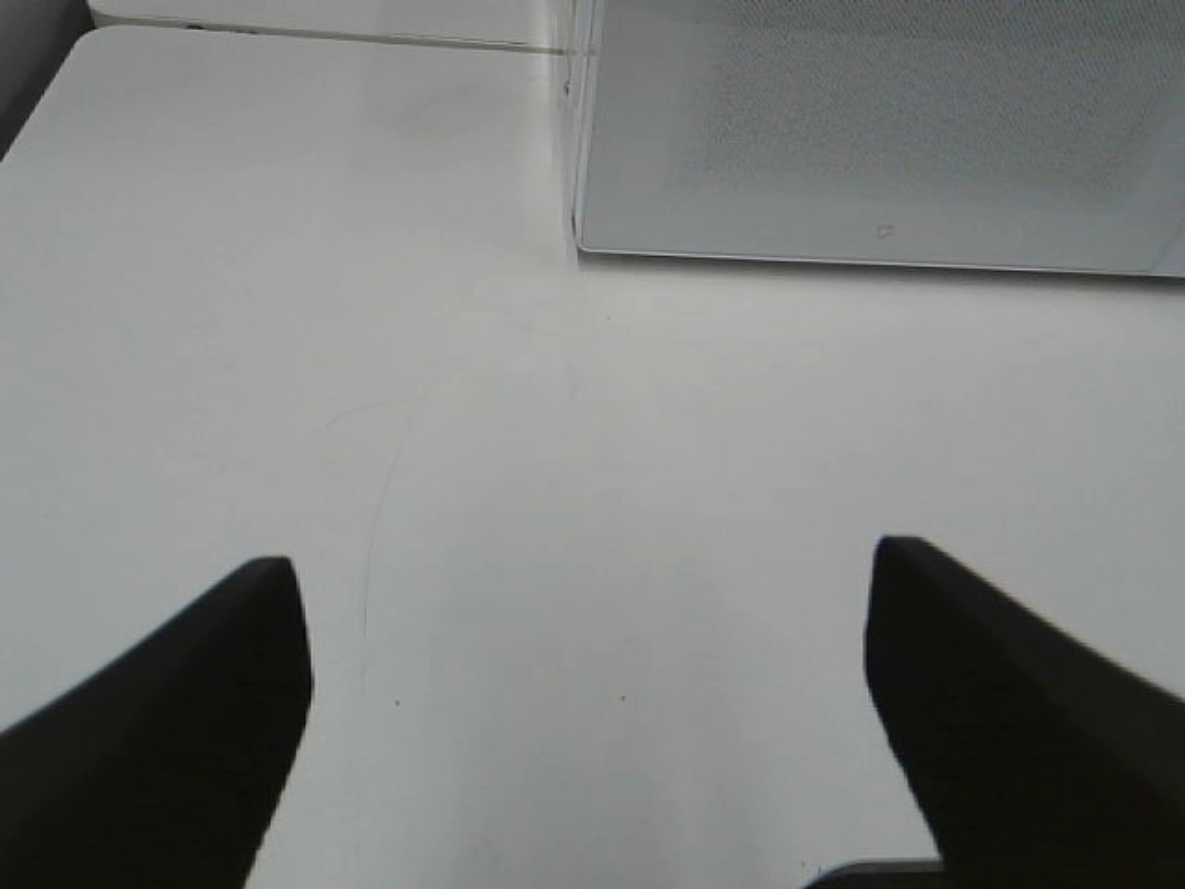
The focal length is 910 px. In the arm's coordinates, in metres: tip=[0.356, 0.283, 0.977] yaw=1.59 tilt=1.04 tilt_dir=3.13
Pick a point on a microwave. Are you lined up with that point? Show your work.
Microwave: pixel (873, 130)
Where the gripper would land if lowered vertically: below the image
Error right in the image ~ 0.158 m
Error up in the image ~ 0.348 m
Image right, in the arm's axes = (cos(yaw), sin(yaw)) = (cos(1.59), sin(1.59)) = (-0.019, 1.000)
Image up, in the arm's axes = (-sin(yaw), cos(yaw)) = (-1.000, -0.019)
Move = error right * image right + error up * image up = 0.158 * (-0.019, 1.000) + 0.348 * (-1.000, -0.019) = (-0.351, 0.151) m
Target = tip + move = (0.356, 0.283) + (-0.351, 0.151) = (0.005, 0.434) m
Length of the move = sqrt((-0.351)**2 + 0.151**2) = 0.382 m
Lined up (within 0.02 m)? 0.382 >= 0.02, so no
